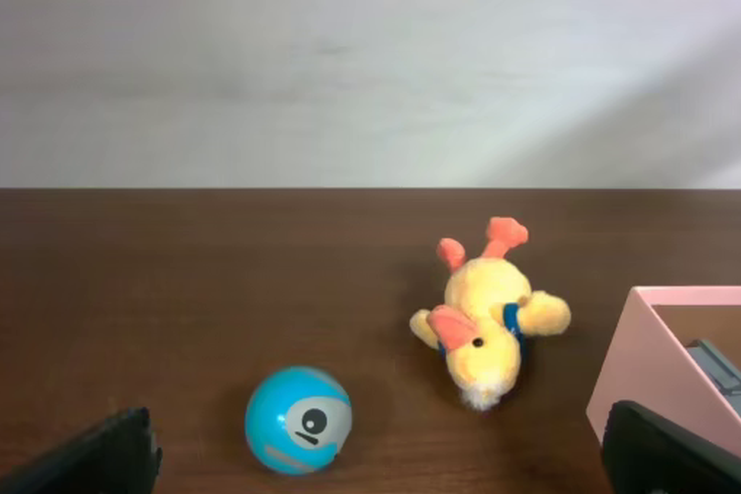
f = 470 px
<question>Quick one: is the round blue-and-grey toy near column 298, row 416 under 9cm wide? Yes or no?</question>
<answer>yes</answer>
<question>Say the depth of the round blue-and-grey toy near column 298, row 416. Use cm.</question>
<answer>24.2cm</answer>
